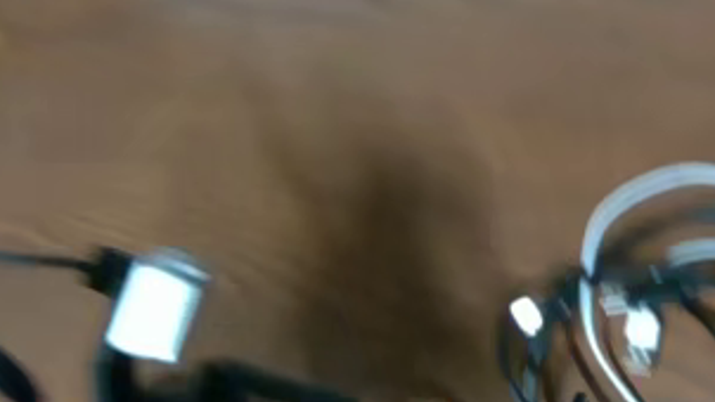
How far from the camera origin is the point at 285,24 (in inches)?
24.36

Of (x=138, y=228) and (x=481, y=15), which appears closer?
(x=481, y=15)

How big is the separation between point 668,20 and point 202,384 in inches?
12.30

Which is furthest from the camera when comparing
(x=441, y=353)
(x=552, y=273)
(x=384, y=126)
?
(x=384, y=126)

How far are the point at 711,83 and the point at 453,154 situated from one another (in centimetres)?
15.9

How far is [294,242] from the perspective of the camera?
1.743ft

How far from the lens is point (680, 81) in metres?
0.393

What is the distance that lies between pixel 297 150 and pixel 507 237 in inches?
7.56

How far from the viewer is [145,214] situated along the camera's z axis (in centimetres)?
64.6

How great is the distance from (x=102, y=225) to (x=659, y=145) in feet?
1.529

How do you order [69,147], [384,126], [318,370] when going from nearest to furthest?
[318,370] < [384,126] < [69,147]

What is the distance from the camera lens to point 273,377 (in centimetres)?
40.6

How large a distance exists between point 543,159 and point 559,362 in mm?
118

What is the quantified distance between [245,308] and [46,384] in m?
0.211

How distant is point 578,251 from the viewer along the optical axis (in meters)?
0.398

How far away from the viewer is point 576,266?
0.396 meters

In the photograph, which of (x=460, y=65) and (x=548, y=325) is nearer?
(x=548, y=325)

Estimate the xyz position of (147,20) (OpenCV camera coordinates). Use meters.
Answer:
(-0.187, -0.166, 0.746)

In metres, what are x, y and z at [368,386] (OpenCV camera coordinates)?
(0.008, 0.109, 0.454)

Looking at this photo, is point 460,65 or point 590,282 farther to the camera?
point 460,65

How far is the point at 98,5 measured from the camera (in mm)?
811

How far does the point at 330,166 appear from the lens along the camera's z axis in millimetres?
535

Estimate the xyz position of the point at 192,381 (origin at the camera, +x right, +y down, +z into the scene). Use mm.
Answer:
(-76, 86, 379)
